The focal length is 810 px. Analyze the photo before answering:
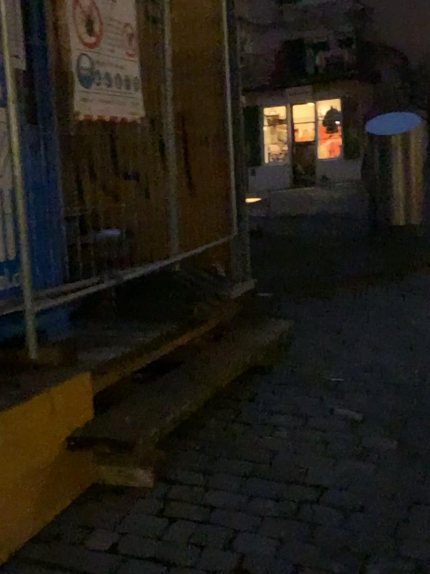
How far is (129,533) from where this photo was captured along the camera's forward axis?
8.66 feet

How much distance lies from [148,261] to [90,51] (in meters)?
1.01

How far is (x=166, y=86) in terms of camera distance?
3.89 m

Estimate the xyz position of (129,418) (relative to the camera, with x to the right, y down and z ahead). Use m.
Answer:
(-0.32, 0.49, 2.98)

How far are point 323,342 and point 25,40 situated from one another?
7.95ft

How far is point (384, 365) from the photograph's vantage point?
4186mm

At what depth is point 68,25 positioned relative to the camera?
9.80 feet

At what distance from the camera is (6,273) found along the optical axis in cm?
277

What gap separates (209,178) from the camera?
14.9 ft

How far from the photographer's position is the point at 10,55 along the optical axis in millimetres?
2756

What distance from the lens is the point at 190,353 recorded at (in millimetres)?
3886

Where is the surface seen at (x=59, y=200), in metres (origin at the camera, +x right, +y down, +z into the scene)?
(-0.58, -0.32, 3.00)

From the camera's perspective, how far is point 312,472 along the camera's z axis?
3060 mm

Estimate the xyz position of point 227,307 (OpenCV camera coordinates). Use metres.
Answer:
(0.07, 0.11, 4.38)
